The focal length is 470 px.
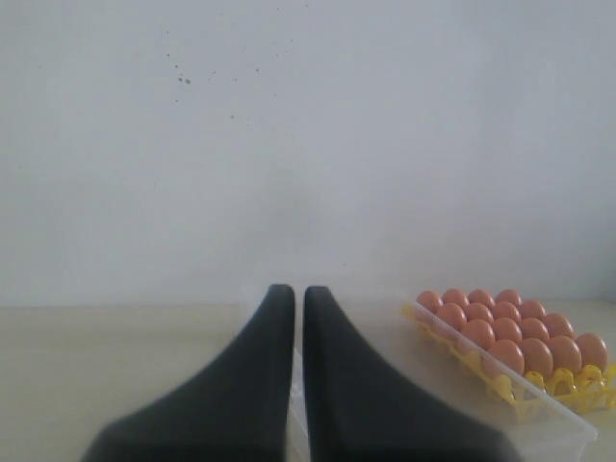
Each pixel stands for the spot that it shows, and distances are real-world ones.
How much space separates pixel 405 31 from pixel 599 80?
32.3 centimetres

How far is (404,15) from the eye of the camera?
613mm

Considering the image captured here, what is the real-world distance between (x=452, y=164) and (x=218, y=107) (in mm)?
346

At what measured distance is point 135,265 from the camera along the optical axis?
630 millimetres

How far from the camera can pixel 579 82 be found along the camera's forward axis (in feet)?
2.314

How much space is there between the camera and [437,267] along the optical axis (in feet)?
2.447

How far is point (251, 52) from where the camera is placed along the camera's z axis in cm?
58.5

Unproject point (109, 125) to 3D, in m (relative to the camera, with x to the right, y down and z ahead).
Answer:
(-0.236, -0.101, 0.572)

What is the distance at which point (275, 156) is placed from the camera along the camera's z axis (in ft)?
2.068

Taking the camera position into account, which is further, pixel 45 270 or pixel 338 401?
pixel 45 270

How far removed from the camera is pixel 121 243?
618 mm

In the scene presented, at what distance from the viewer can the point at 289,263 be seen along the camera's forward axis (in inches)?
26.88

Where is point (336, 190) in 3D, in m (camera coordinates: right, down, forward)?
(0.043, -0.028, 0.665)

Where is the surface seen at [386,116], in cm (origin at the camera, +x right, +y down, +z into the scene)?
(11.0, -12.7, 65.0)

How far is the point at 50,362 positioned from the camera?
1.692 feet

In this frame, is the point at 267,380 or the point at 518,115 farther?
the point at 518,115

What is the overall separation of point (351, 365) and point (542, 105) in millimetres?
735

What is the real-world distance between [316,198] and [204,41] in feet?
0.812

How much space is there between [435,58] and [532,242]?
347 millimetres

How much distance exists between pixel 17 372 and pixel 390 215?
49.5 centimetres

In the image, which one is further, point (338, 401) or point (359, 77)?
point (359, 77)
